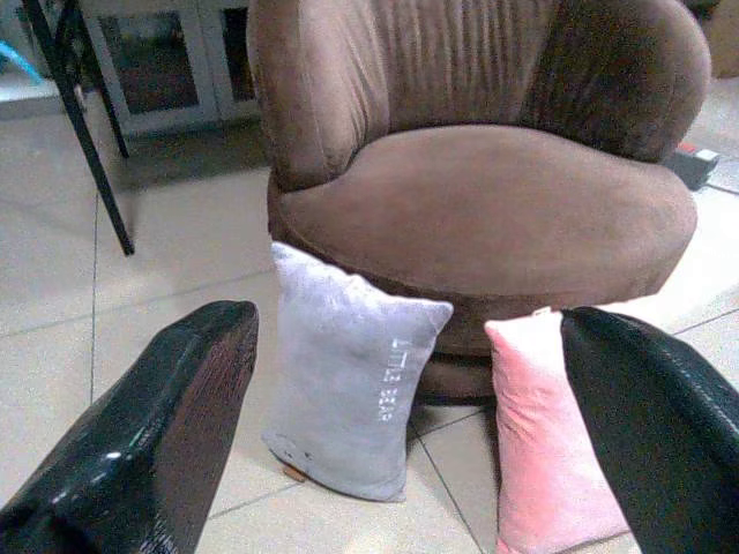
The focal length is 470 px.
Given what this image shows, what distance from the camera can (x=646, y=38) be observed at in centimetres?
87.5

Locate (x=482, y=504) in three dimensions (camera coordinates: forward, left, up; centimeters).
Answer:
(79.6, -18.5, -38.2)

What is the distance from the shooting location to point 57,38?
1024mm

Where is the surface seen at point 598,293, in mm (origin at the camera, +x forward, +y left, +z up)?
(718, -344, -23)

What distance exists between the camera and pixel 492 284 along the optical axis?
0.68 metres

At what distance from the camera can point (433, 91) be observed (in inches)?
38.66

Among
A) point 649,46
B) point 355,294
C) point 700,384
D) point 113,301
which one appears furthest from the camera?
point 113,301

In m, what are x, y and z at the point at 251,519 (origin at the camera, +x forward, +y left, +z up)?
(0.764, 0.196, -0.391)

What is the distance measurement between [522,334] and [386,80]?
576 mm

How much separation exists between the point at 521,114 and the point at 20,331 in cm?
121.4

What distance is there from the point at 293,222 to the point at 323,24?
328 millimetres

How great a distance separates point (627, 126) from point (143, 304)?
1.12m

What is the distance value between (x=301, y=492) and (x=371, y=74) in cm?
76.8

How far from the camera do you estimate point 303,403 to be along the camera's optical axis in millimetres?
702

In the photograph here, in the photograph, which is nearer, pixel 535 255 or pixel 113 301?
pixel 535 255

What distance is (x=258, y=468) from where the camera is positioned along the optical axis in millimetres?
830

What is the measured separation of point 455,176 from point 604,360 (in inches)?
29.47

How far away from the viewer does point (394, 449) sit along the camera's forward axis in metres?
0.72

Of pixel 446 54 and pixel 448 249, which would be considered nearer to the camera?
pixel 448 249

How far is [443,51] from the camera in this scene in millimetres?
952

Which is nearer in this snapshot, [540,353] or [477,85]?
[540,353]

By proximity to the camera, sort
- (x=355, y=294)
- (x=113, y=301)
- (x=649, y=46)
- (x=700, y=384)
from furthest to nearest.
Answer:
1. (x=113, y=301)
2. (x=649, y=46)
3. (x=355, y=294)
4. (x=700, y=384)

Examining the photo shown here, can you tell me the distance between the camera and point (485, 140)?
944 millimetres
